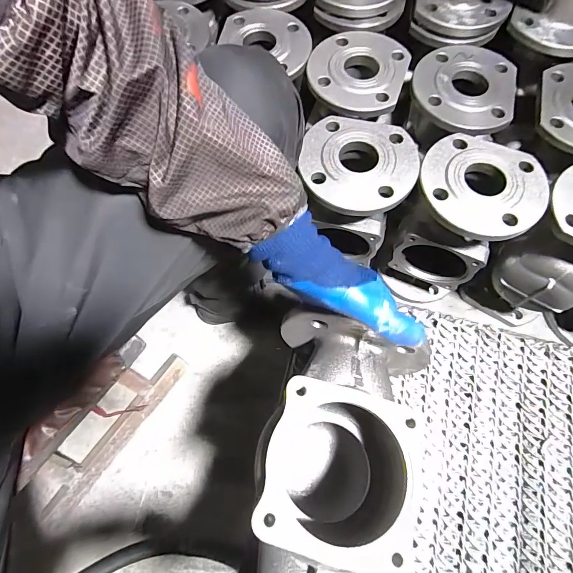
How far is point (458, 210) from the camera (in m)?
0.498
